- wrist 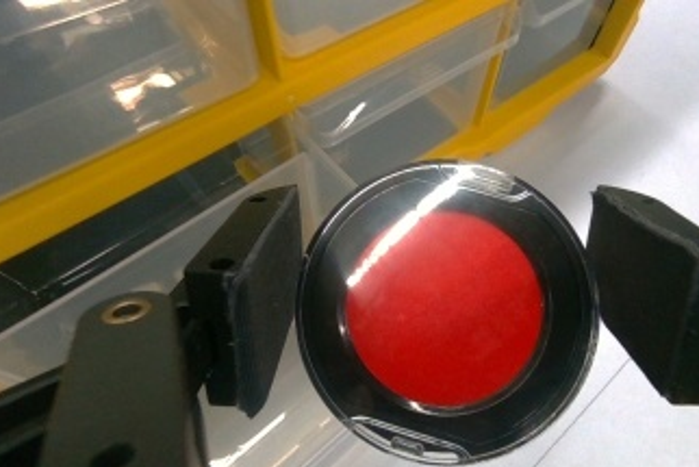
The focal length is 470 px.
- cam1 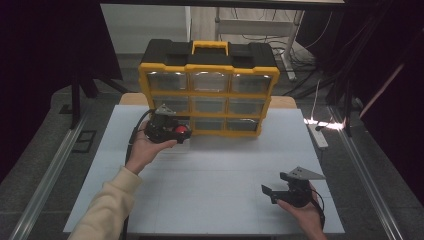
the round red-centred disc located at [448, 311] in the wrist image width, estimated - 3.5 centimetres
